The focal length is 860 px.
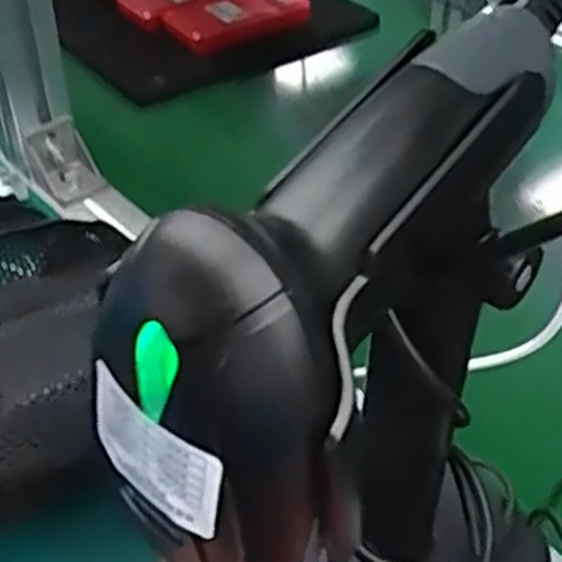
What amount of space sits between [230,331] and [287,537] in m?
0.053

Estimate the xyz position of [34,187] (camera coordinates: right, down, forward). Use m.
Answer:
(-0.165, -0.063, 0.578)

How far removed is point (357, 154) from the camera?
0.613ft

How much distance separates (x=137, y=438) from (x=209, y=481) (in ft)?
0.062

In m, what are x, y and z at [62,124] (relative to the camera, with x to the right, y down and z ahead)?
(-0.147, -0.105, 0.578)

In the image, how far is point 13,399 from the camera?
369mm

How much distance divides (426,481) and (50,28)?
39.0 cm

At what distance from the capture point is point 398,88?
0.193 m

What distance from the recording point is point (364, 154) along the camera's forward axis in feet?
0.614

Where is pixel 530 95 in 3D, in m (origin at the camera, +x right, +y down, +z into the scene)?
(0.061, -0.045, 0.205)

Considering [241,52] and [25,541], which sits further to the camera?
[241,52]

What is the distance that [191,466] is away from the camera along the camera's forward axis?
0.172m

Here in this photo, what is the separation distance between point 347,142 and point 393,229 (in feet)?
0.072

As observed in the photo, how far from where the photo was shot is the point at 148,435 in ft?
0.576

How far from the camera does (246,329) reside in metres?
0.157

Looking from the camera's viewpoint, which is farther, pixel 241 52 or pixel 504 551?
pixel 241 52

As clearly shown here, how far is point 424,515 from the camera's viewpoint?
32.3cm

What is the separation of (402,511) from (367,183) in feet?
0.562

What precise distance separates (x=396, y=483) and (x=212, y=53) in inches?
20.96

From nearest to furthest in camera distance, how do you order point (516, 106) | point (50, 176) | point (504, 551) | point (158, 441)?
point (158, 441) → point (516, 106) → point (504, 551) → point (50, 176)

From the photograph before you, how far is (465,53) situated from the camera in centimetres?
20.8

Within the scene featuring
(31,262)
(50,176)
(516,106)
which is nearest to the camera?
(516,106)

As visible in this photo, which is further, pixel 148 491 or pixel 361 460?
pixel 361 460
